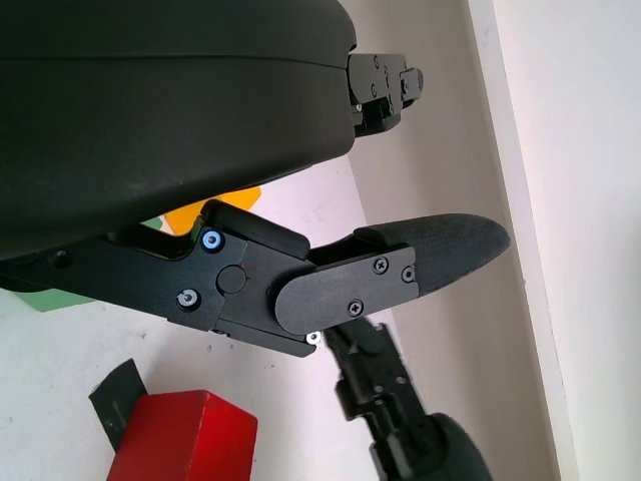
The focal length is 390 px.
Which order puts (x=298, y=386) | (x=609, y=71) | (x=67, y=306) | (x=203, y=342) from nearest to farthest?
(x=67, y=306) < (x=203, y=342) < (x=298, y=386) < (x=609, y=71)

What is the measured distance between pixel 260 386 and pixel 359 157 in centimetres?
39.2

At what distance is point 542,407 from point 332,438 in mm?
389

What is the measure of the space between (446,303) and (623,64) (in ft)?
1.210

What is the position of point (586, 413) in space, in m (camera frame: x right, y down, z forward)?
(0.411, 0.272, 0.600)

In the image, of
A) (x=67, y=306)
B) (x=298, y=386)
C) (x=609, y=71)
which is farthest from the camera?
(x=609, y=71)

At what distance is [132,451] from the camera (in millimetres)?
178

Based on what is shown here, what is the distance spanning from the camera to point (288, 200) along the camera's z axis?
41.0 centimetres

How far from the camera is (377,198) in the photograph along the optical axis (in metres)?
0.602

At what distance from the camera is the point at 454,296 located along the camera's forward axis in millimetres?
583

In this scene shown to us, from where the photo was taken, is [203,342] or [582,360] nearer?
[203,342]

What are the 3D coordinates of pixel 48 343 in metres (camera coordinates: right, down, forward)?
(-0.115, 0.045, 0.164)

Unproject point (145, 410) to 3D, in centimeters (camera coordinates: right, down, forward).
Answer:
(-8.5, 8.4, 19.0)

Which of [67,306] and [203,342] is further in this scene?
[203,342]

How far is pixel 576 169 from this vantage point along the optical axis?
50.1cm

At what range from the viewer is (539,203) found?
1.714 ft

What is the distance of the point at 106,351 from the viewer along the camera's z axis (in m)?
0.187

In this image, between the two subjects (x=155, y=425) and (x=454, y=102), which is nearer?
(x=155, y=425)

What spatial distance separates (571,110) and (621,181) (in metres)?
0.113

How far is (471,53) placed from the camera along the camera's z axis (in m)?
0.484

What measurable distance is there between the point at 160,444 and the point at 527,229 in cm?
48.1

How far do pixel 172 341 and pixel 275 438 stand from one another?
0.123 meters

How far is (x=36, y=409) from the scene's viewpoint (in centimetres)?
15.5
